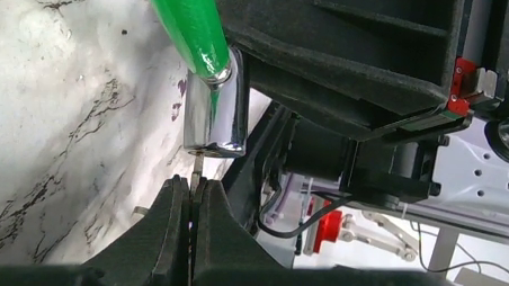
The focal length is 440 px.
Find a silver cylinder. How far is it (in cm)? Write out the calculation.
Pixel: (217, 103)
Endpoints: (186, 101), (248, 104)
Apparent span = sqrt((248 - 186)^2 + (104 - 101)^2) = 62 px
True span ≈ 2.0 cm
Distance = focal length * true span / apparent span = 440 * 2.0 / 62 = 14.2 cm
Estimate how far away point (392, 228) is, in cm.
142.0
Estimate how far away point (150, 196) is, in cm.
19.1
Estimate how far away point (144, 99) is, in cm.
16.7
